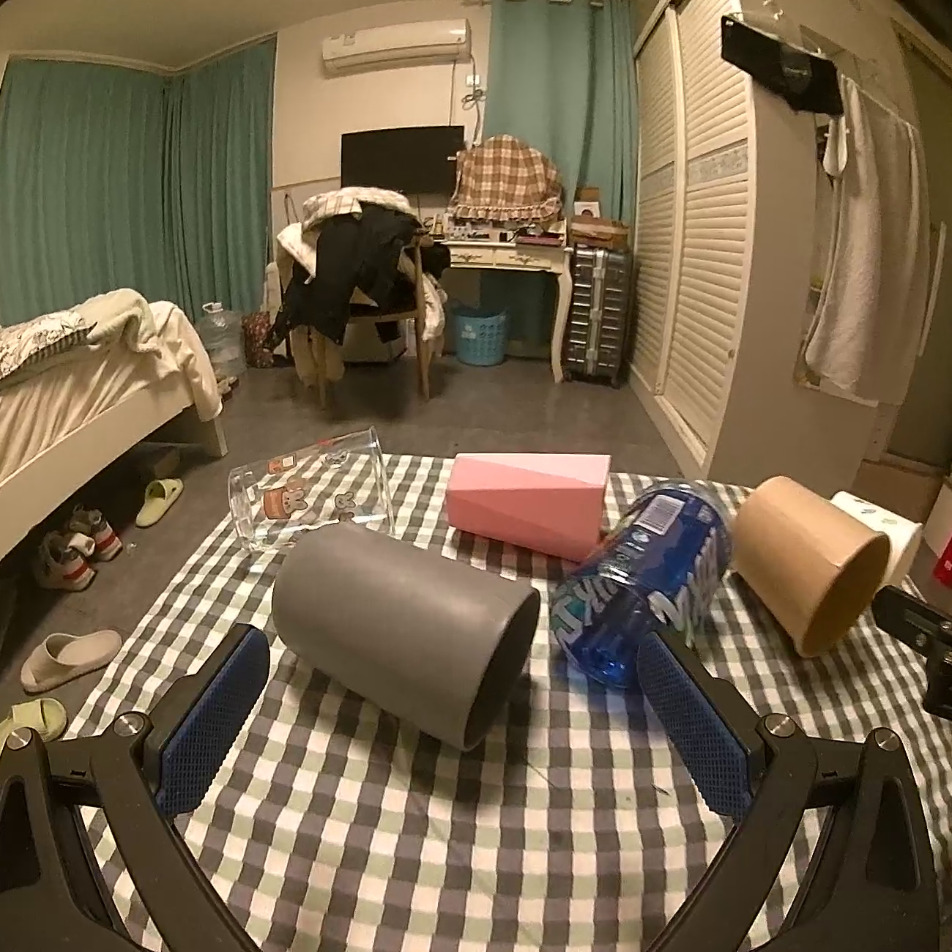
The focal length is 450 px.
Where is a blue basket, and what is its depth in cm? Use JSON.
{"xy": [482, 335], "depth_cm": 240.4}
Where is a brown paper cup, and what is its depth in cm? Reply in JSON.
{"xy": [816, 567], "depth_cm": 17.8}
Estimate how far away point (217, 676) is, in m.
0.08
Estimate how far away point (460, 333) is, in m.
2.44
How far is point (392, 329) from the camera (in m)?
2.24
